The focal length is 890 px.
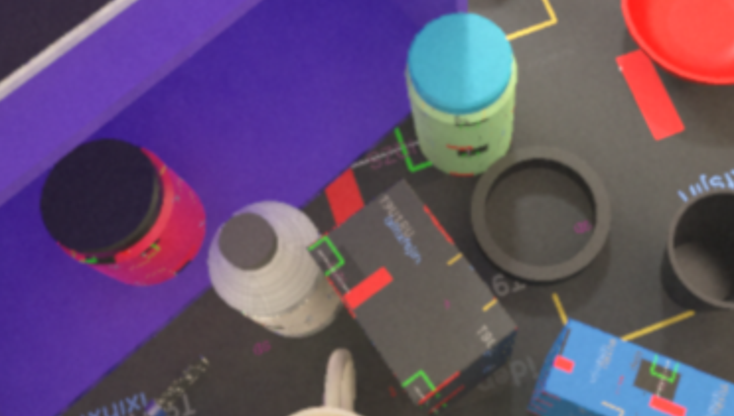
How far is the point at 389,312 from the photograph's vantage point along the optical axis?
458mm

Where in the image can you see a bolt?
(174, 391)

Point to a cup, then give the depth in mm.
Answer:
(725, 251), 588 mm

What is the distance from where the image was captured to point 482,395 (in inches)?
23.33

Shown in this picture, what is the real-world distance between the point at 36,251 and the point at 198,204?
0.403 feet

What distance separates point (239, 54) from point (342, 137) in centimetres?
10.5

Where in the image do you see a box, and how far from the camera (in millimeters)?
[640, 401], 415 millimeters

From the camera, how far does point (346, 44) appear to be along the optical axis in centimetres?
66.3

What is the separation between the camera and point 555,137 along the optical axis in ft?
2.08

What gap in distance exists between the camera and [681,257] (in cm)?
59.5

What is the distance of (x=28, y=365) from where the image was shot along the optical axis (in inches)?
24.75

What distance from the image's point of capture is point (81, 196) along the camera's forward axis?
554mm

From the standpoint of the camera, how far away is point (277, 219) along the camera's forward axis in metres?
0.52

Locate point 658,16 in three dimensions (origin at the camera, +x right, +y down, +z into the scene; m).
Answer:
(0.218, -0.143, 0.642)

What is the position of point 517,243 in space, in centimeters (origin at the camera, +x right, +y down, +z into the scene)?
(10.6, 2.4, 61.6)
